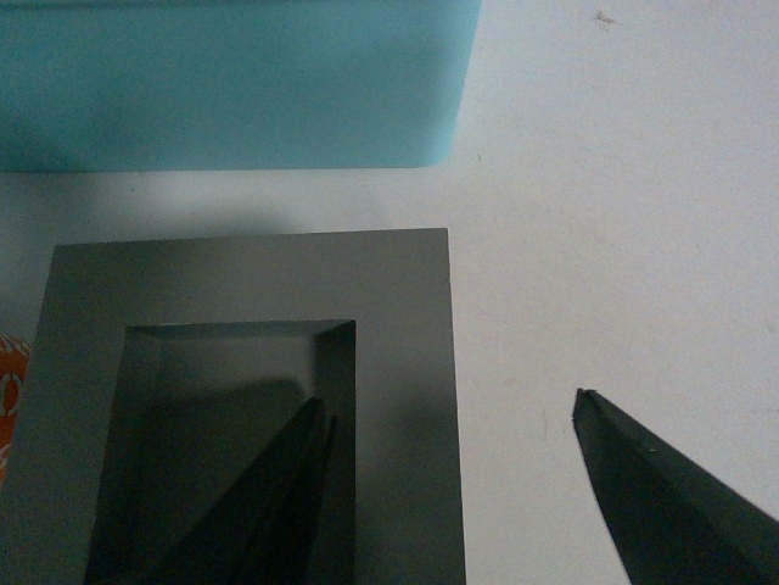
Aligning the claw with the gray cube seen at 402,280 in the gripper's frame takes 0.005 m left and 0.023 m up.
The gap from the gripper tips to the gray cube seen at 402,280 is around 0.027 m.
